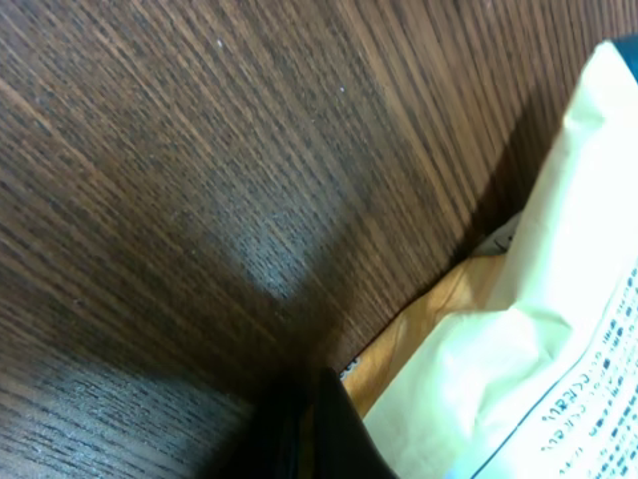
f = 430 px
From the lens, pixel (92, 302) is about 2.7 inches away.
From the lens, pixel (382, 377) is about 3.9 inches away.
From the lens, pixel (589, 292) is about 3.9 inches away.
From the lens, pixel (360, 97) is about 3.1 inches away.
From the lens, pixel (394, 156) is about 3.5 inches away.
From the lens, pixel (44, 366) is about 2.7 inches away.
